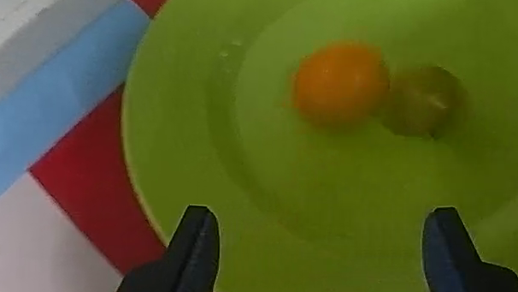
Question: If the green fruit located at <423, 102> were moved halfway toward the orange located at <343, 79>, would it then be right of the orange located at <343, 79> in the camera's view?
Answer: yes

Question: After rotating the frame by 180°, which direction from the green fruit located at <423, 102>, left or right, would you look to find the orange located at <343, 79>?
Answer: right

